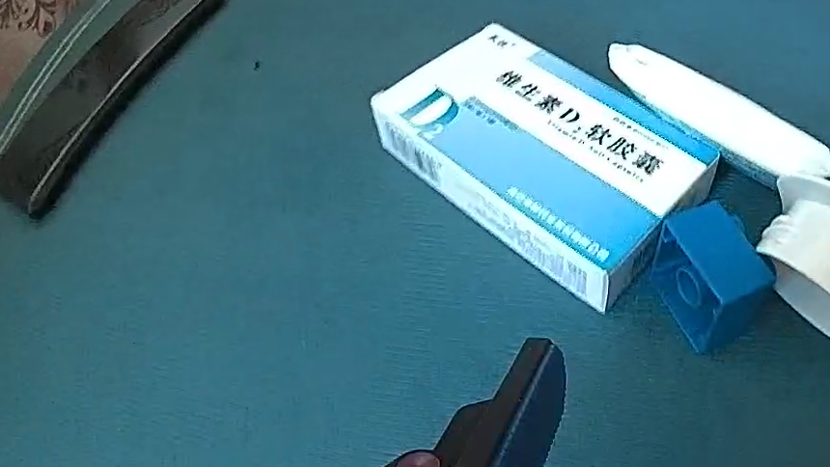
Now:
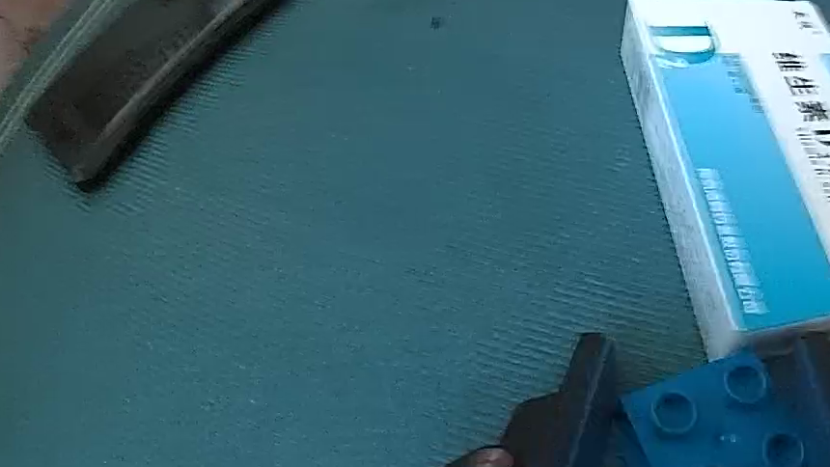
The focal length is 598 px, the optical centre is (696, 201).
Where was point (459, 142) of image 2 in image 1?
[267, 144]
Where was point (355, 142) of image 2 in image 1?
[204, 156]
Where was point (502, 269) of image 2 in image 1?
[286, 217]
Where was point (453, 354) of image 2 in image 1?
[254, 272]
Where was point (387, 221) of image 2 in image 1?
[221, 200]
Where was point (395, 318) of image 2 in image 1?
[223, 257]
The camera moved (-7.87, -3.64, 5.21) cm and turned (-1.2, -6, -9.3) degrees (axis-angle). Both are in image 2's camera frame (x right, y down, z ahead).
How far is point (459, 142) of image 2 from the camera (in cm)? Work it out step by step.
In image 1: (267, 144)
Lens distortion: too large to triangulate
Depth by eye ≈ 15.7 cm
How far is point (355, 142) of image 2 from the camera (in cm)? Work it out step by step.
In image 1: (204, 156)
Lens distortion: too large to triangulate
Depth by eye ≈ 14.9 cm
